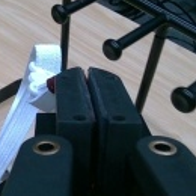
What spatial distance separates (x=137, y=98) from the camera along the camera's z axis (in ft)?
0.859

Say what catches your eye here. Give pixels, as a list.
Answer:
- black peg rack (116,2)

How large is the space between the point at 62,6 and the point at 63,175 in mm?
153

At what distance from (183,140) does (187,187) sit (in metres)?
0.335

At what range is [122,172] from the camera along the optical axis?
0.274ft

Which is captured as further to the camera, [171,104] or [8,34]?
[8,34]

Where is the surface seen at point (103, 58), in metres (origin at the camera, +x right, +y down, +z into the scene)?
(0.006, -0.057, 0.470)

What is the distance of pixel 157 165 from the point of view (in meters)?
0.069

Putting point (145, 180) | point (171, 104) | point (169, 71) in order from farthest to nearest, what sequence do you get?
point (169, 71) > point (171, 104) > point (145, 180)

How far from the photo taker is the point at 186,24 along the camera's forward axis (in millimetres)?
202

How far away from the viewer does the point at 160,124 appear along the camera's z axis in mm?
398

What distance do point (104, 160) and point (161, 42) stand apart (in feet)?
0.505

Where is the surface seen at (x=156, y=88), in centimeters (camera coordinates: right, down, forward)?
(7.4, -1.3, 44.1)

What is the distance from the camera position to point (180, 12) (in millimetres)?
1824

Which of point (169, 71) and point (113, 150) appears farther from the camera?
point (169, 71)

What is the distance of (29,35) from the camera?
48.1cm

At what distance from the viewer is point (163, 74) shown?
0.463 metres
